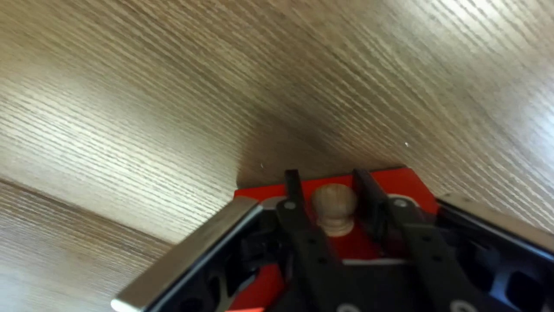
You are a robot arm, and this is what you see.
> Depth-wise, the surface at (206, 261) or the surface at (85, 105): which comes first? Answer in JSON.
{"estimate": "surface at (206, 261)"}
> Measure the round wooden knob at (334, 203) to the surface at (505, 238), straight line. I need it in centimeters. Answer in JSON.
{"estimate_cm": 7}
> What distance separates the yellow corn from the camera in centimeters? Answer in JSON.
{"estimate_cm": null}
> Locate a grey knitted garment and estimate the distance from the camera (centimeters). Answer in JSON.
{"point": null, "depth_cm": null}
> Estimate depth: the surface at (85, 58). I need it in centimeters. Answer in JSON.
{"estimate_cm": 17}
